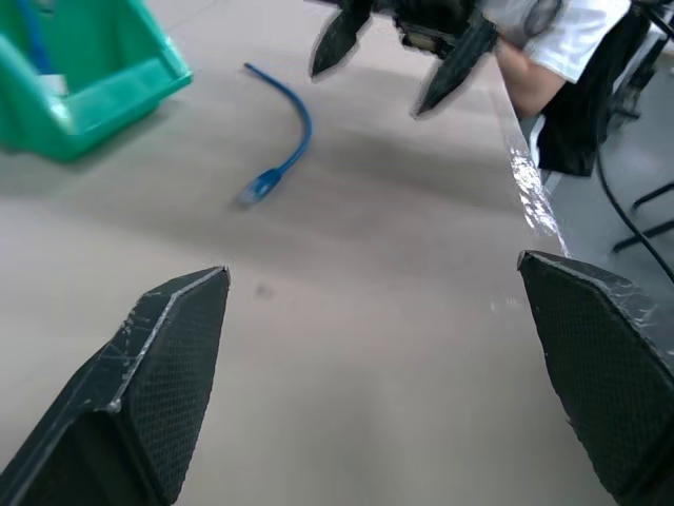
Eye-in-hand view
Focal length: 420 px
What's the z-distance of the spot at [595, 294] from the camera?
2.8 in.
What's the z-distance of the spot at [464, 198] from the camera?
11.2 in.
What's the z-distance of the spot at [332, 149] from the camera?
11.9 in.
What's the z-distance of the spot at [526, 206] from the camera?
11.5 in.
